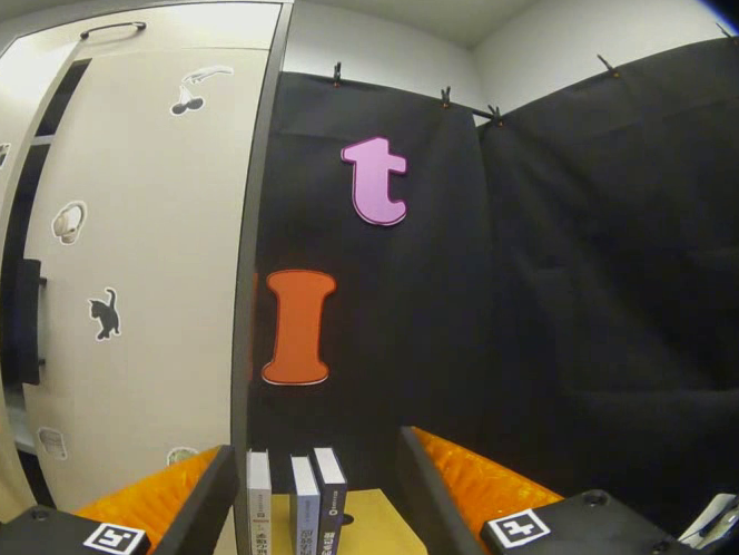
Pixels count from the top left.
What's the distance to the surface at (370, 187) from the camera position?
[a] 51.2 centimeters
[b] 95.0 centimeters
b
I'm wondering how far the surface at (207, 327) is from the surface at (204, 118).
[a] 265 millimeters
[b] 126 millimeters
a
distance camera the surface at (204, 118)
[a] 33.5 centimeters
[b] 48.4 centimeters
a
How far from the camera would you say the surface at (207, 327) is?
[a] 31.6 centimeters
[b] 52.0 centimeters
a
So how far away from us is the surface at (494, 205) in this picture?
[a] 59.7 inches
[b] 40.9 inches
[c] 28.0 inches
b
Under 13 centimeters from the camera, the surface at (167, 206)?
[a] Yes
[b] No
b
